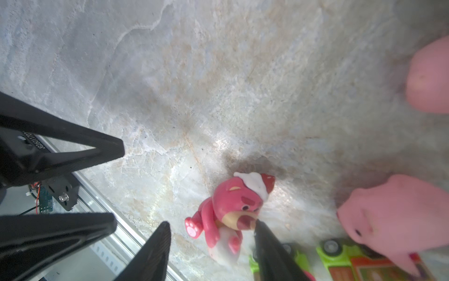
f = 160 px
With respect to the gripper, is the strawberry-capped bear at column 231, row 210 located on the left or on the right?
Right.
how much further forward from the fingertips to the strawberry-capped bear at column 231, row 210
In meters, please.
Approx. 0.009 m.
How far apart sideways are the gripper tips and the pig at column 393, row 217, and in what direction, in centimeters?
Right 8.8 cm.
